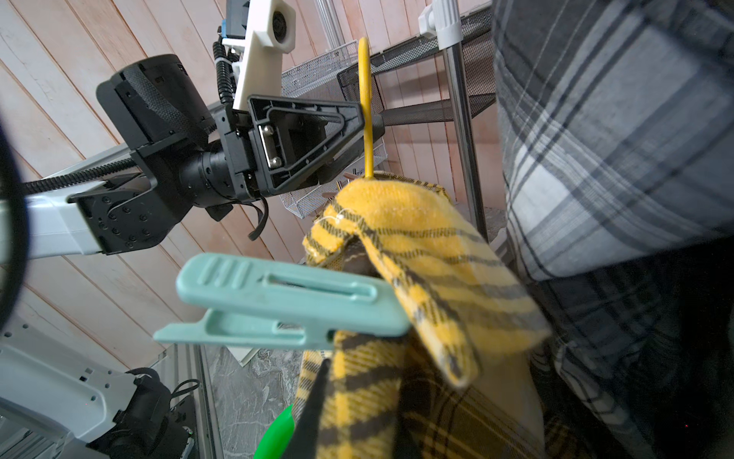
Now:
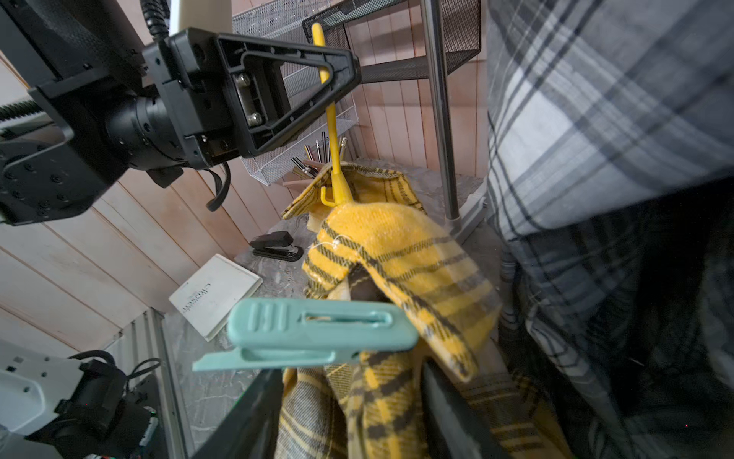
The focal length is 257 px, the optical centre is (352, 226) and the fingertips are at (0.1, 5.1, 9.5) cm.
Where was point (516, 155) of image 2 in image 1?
[527, 212]
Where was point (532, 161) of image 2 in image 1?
[540, 219]
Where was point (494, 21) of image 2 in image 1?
[502, 106]
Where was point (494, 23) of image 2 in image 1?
[502, 107]
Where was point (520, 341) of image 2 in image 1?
[554, 384]
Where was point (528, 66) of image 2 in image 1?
[530, 145]
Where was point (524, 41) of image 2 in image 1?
[526, 126]
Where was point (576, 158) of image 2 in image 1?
[575, 220]
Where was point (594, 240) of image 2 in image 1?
[612, 287]
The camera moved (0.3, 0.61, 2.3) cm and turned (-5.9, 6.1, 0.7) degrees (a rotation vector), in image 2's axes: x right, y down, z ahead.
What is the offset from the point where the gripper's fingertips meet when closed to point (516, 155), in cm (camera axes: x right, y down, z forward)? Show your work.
In image 1: (527, 212)
Lens distortion: small, but non-square pixels can throw off triangulation
Depth ≈ 9.7 cm
Right of the camera ≈ 6.2 cm
Down from the camera ≈ -2.5 cm
From the fingertips = (right, down, depth) − fingertips = (6.2, -2.5, 9.7) − (0.1, 5.1, 9.5) = (6.1, -7.6, 0.2) cm
Between the fingers? no
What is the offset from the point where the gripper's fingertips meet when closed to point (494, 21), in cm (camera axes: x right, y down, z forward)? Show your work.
In image 1: (502, 106)
Lens distortion: small
With the camera's turn undone = (502, 106) rotated by (5.9, -6.1, -0.7) degrees = (473, 78)
Shift in y = 78 − 21 = 57 px
Pixels from centre = 78 − 226 = -148 px
Depth = (focal length × move down − pixels from centre × move ahead) ÷ shift = (257 × 0.61 − (-148) × 2.3) ÷ 57 = (156.77 − (-340.4)) ÷ 57 = 497.17 ÷ 57 = 8.7 cm
Right of the camera ≈ 4.9 cm
Down from the camera ≈ -6.5 cm
From the fingertips = (right, down, depth) − fingertips = (4.9, -6.5, 8.7) − (0.1, 5.1, 9.5) = (4.8, -11.6, -0.8) cm
Between the fingers? no
